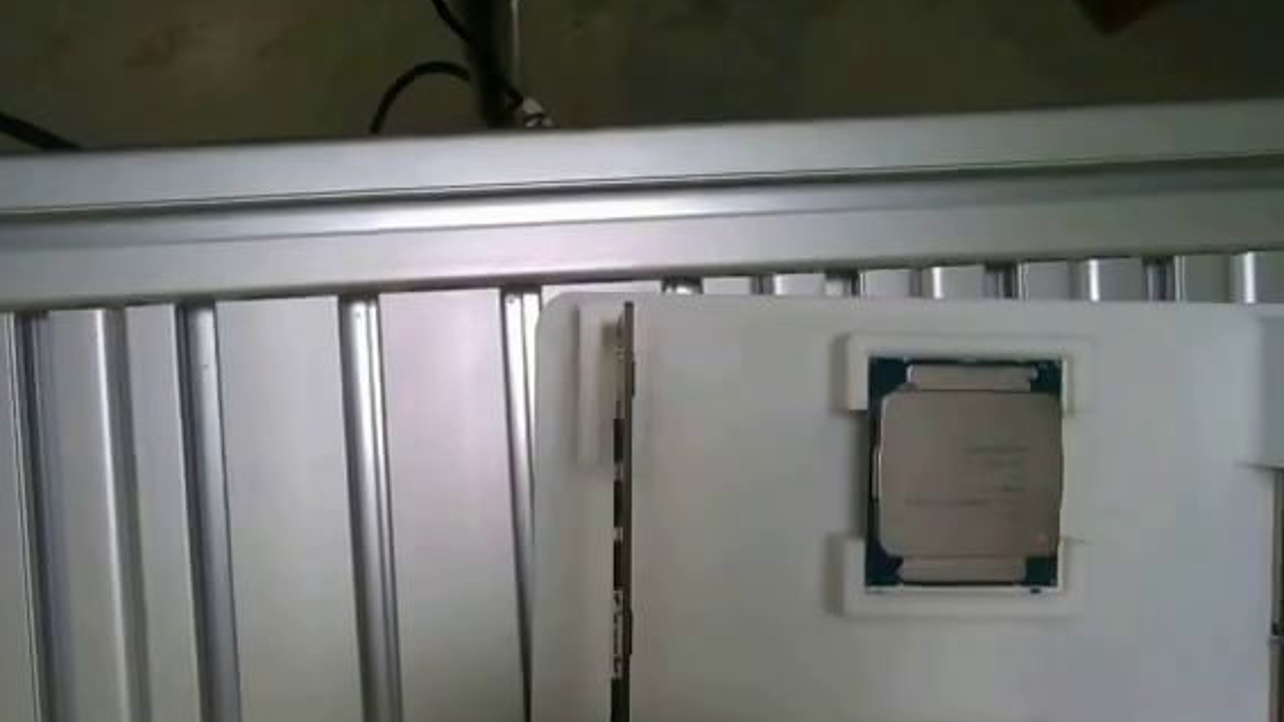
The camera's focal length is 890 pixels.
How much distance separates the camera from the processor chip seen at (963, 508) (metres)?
Roughly 0.200 m

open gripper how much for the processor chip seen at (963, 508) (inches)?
Roughly 1.7 in

